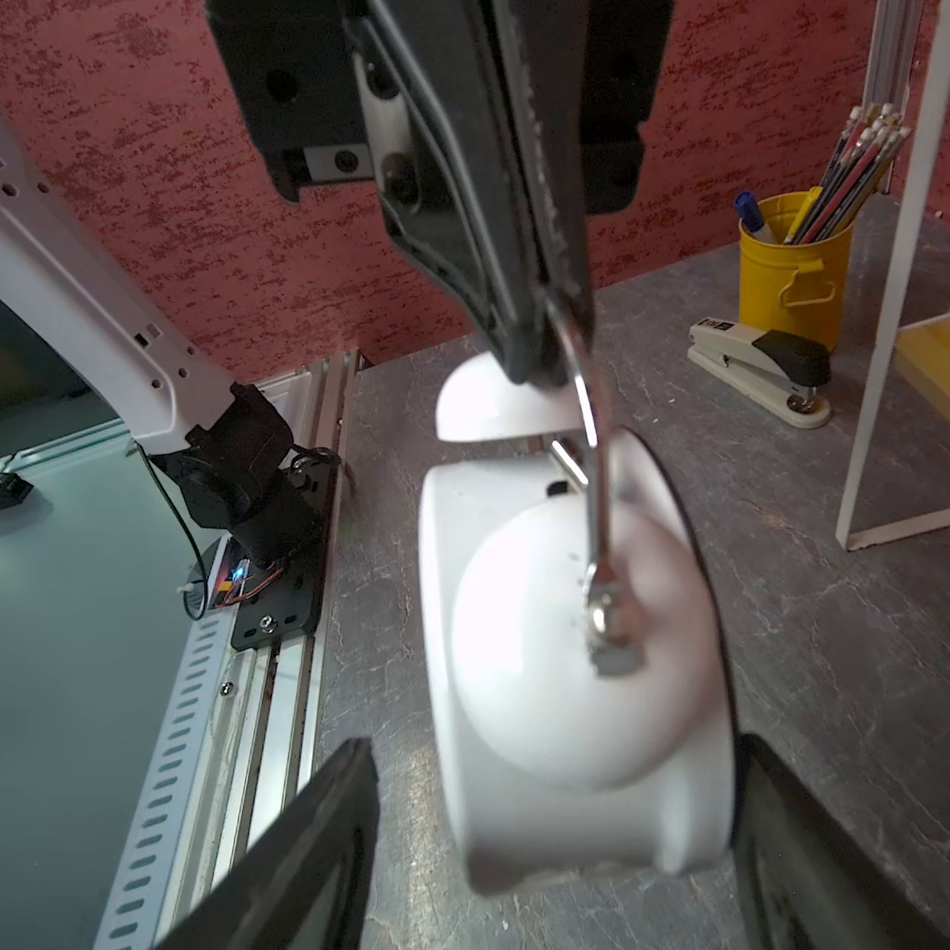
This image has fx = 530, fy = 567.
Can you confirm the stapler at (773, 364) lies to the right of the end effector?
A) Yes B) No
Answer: A
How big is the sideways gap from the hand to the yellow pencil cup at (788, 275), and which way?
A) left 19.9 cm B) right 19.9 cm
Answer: B
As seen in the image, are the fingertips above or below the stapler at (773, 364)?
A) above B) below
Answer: B
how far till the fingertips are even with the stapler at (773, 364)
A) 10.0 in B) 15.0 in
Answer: B
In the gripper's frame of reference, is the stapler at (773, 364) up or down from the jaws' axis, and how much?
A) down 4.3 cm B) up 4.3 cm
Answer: A
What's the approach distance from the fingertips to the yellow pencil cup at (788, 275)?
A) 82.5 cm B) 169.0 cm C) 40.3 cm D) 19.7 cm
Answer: C
